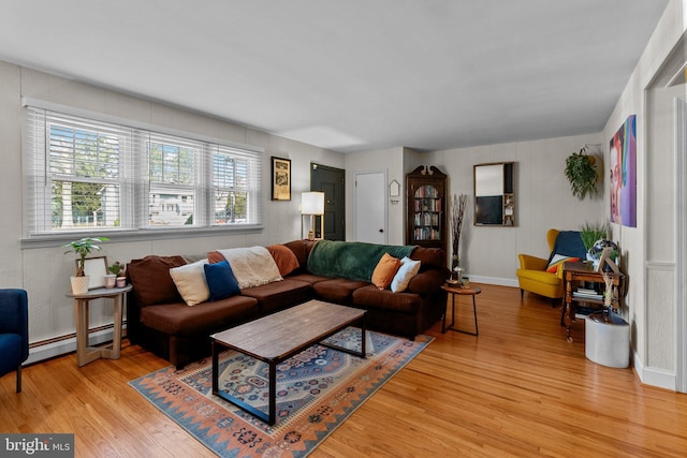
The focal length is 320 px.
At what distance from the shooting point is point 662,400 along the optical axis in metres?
2.16

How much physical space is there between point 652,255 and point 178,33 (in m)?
3.64

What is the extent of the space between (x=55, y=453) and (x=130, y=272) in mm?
1552

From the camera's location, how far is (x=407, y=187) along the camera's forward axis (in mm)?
5863

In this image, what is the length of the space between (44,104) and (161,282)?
177 cm

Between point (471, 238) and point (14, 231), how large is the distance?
19.5 feet

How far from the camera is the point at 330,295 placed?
12.1 feet

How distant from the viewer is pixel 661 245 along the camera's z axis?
2.31 m

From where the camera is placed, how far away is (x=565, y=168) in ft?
16.4

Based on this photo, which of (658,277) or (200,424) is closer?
(200,424)

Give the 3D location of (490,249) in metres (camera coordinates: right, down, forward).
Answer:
(2.58, 0.36, 5.69)

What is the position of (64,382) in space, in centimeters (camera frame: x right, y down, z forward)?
(-207, 114, 241)

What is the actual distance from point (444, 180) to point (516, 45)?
3764 millimetres

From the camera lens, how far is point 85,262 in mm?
2850

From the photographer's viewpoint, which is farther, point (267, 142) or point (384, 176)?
point (384, 176)

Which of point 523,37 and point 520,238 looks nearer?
point 523,37

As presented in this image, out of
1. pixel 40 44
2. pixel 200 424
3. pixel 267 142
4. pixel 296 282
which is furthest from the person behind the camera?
pixel 267 142

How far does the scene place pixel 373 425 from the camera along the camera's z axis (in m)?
1.92

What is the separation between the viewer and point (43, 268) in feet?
9.13

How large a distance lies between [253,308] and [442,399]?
1.86 m

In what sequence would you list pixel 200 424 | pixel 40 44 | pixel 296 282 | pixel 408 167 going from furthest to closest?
pixel 408 167
pixel 296 282
pixel 40 44
pixel 200 424

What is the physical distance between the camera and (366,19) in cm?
199

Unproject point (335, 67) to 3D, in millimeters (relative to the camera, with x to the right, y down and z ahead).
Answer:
(-66, -1320, 2637)
